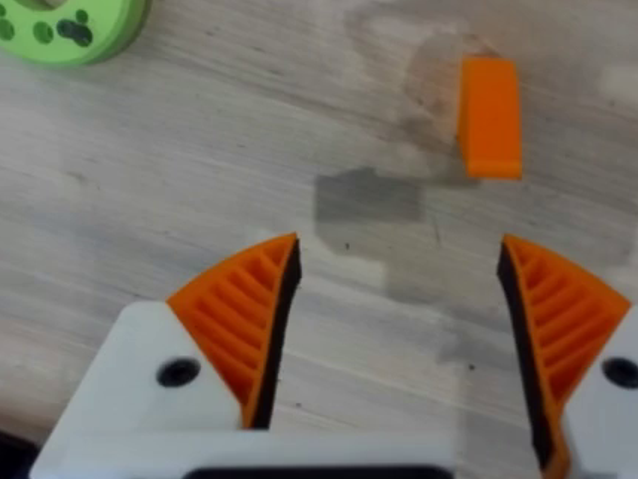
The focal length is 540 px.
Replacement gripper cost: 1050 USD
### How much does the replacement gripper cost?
The replacement gripper costs 1050 USD.

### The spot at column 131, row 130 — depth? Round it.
Approximately 30 cm.

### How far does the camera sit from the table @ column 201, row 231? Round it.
32 cm, roughly.

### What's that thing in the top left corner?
It's a bright green rounded piece with holes in it, only partly in view.

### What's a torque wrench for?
It tightens a bolt or nut to a set torque so it isn't too loose or too tight.

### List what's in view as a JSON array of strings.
["orange block", "green round object with holes", "two gripper fingers with orange ribbed parts", "wood-look surface"]

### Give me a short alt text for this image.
Gripper view of a tabletop with small objects

